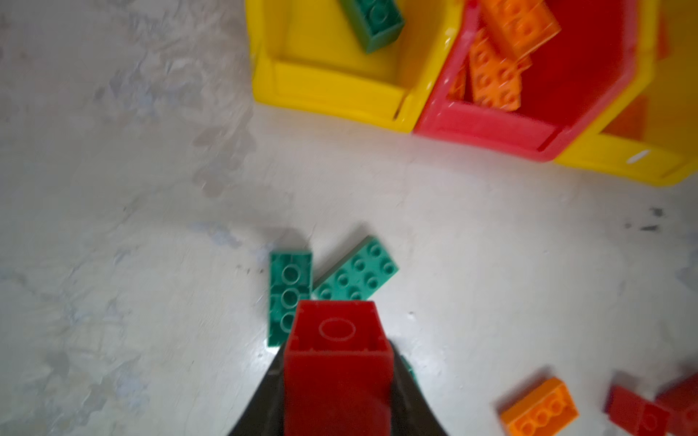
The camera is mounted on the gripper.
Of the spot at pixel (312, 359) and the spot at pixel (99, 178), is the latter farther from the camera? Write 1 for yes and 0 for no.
1
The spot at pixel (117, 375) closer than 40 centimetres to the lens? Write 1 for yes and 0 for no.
1
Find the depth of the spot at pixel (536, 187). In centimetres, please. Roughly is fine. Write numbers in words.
Twenty-three centimetres.
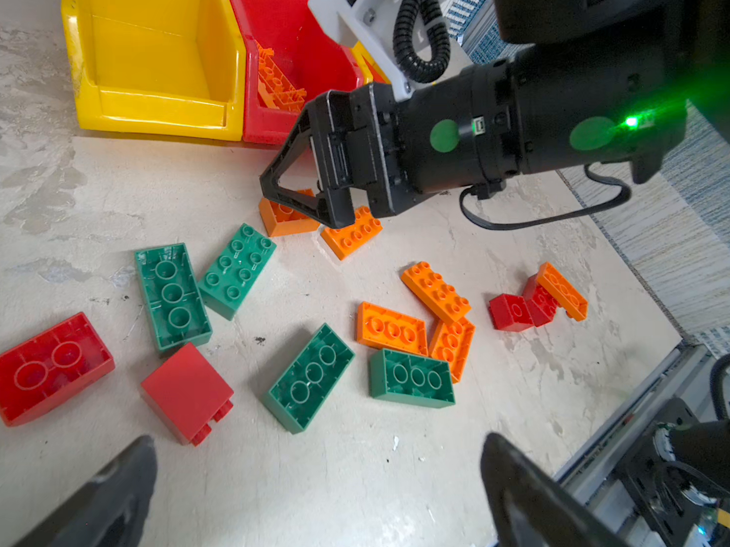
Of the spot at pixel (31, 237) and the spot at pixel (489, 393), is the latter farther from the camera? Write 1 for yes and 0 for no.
1
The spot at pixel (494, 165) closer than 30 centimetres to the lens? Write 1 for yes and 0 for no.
1
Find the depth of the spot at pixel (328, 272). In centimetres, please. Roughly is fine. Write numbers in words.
Thirty centimetres.
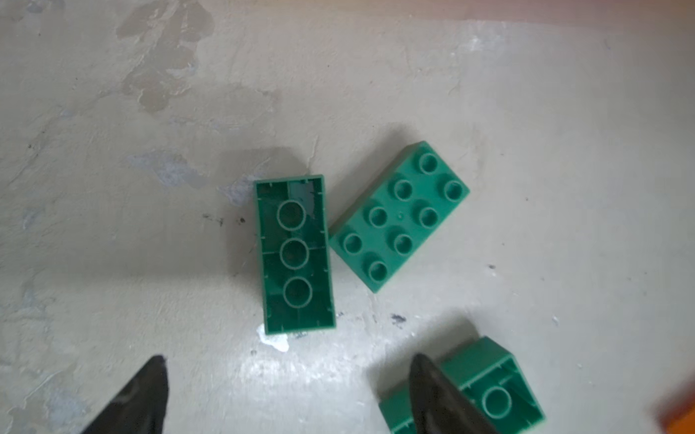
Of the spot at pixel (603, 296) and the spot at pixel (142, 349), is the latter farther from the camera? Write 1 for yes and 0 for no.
0
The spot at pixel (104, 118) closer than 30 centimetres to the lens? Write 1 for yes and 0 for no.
1
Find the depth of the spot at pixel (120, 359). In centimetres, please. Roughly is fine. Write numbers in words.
Sixteen centimetres.
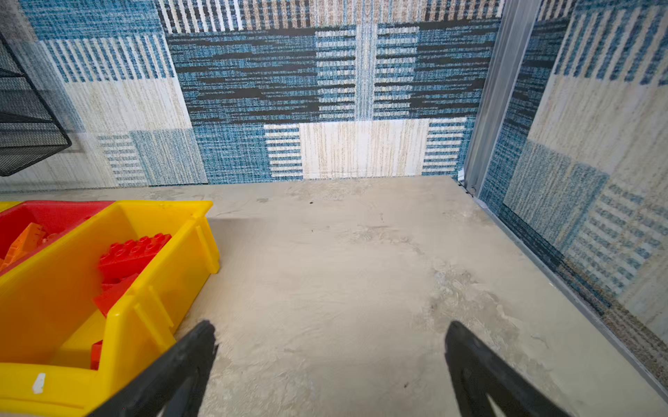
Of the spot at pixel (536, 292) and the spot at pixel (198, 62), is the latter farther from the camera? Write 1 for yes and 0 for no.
1
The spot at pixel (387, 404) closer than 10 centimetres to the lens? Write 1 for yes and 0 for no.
0
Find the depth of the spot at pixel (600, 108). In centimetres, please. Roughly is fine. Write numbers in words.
Twenty-six centimetres.
